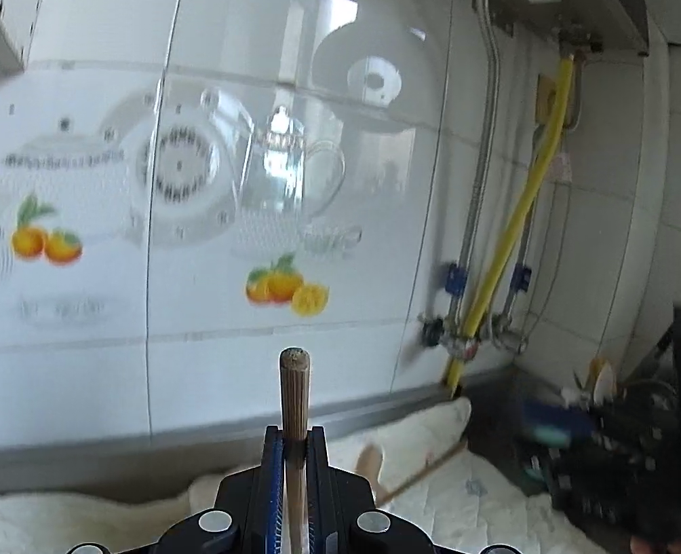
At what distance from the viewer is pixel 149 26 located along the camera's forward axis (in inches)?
11.37

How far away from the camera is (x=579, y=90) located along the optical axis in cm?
52.5

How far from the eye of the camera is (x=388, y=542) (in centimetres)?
6.5

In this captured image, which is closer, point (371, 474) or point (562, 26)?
point (371, 474)

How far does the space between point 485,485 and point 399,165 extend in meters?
0.472

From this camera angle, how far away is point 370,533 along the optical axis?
67 millimetres

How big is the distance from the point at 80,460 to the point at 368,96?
0.486 metres

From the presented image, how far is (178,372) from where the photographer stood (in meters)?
0.391

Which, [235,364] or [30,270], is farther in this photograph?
[235,364]

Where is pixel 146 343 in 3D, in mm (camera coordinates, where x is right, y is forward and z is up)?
(-184, 365, -60)

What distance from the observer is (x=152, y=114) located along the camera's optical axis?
1.035 feet

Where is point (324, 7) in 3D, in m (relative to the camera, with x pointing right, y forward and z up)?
(-0.009, 0.373, 0.285)

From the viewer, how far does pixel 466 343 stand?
52.9 cm

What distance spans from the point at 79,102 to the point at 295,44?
20.9 cm

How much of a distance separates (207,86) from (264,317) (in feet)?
0.787

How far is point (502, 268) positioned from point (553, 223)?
0.696 feet

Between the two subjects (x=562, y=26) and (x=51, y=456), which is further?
(x=562, y=26)

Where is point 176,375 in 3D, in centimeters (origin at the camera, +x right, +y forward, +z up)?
(-16.6, 39.0, -9.8)

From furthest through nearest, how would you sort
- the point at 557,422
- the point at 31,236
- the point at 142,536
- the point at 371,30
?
the point at 371,30, the point at 142,536, the point at 31,236, the point at 557,422

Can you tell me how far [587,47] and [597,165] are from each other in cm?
21.0

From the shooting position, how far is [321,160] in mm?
421

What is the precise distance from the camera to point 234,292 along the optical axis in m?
0.406

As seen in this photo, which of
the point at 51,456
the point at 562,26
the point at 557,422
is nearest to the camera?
the point at 557,422
